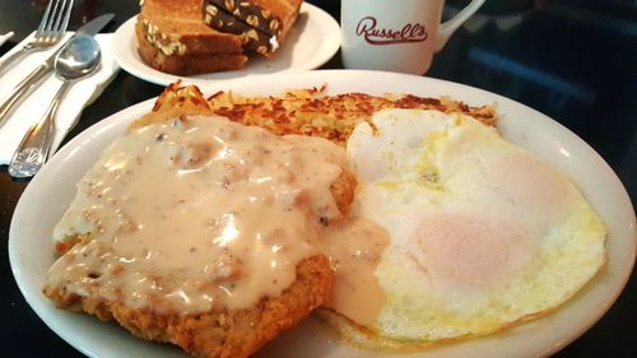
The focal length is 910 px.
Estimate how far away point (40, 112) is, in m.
0.618
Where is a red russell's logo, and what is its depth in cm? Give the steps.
Position in the image: (390, 33)
Edges: (357, 29), (426, 35)
Apparent size = sqrt((426 - 357)**2 + (35 - 29)**2) = 69 px
True size ~ 4.7 cm
Depth = focal length * true size / apparent size = 910 * 4.7 / 69 = 62.0 cm
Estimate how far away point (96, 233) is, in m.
0.454
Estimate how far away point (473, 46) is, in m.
0.746
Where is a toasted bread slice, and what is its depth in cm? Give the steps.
Position in the image: (185, 60)
Edges: (138, 51), (241, 68)
Apparent size = sqrt((241 - 138)**2 + (68 - 51)**2) = 104 px
True size ~ 7.6 cm
Depth = focal length * true size / apparent size = 910 * 7.6 / 104 = 66.5 cm
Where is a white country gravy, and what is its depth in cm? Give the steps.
Position in the image: (204, 218)
Edges: (54, 236), (385, 233)
Apparent size = sqrt((385 - 54)**2 + (236 - 233)**2) = 331 px
True size ~ 16.8 cm
Depth = focal length * true size / apparent size = 910 * 16.8 / 331 = 46.2 cm
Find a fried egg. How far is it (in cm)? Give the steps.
Position in the image: (466, 227)
Edges: (349, 138), (563, 301)
Apparent size = sqrt((563 - 349)**2 + (301 - 138)**2) = 269 px
True size ~ 14.1 cm
Depth = focal length * true size / apparent size = 910 * 14.1 / 269 = 47.7 cm
